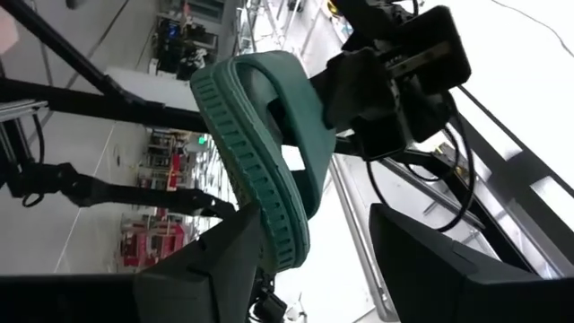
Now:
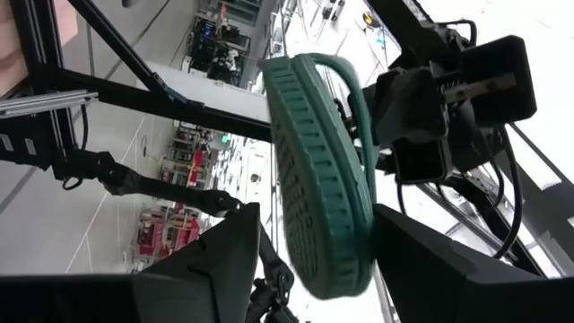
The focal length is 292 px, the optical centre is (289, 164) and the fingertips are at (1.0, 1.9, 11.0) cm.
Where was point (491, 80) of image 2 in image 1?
[428, 50]
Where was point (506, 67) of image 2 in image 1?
[439, 37]
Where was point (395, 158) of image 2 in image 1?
[358, 137]
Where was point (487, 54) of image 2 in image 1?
[421, 26]
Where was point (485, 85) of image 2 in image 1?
[423, 56]
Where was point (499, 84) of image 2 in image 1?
[435, 54]
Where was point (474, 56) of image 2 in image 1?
[410, 30]
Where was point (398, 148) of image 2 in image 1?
[358, 127]
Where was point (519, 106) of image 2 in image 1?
[457, 72]
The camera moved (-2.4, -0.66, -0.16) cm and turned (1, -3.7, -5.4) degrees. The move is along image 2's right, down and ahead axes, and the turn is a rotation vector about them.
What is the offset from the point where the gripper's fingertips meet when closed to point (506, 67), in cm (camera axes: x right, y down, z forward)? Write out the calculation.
Same point in image 1: (439, 37)
Lens distortion: small
With the camera's turn undone = (439, 37) rotated by (-1, 3.7, 5.4) degrees = (474, 54)
Shift in x = 474 - 506 = -32 px
Pixels from centre = 474 - 289 = 185 px
Depth = (focal length · move right - pixels from centre · move ahead) / shift = (292 · (-2.4) - 185 · (-0.16)) / (-32) = (-700.8 - (-29.6)) / (-32) = -671.2 / (-32) = 21.0 cm
Right of the camera ≈ 15.8 cm
Down from the camera ≈ -7.1 cm
Offset = (right, down, depth) - fingertips = (15.8, -7.1, 21.0) - (1.0, 1.9, 11.0) = (14.8, -9.0, 10.0) cm
If I closed now, would that point be between the fingertips? no
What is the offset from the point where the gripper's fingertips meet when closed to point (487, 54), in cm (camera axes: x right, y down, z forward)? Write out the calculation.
Same point in image 1: (421, 26)
Lens distortion: small
With the camera's turn undone = (421, 26) rotated by (-1, 3.7, 5.4) degrees = (456, 42)
Shift in x = 456 - 487 = -31 px
Pixels from centre = 456 - 289 = 167 px
Depth = (focal length · move right - pixels from centre · move ahead) / shift = (292 · (-2.4) - 167 · (-0.16)) / (-31) = (-700.8 - (-26.72)) / (-31) = -674.08 / (-31) = 21.7 cm
Right of the camera ≈ 14.9 cm
Down from the camera ≈ -8.3 cm
Offset = (right, down, depth) - fingertips = (14.9, -8.3, 21.7) - (1.0, 1.9, 11.0) = (13.9, -10.2, 10.7) cm
If I closed now, would that point be between the fingertips? no
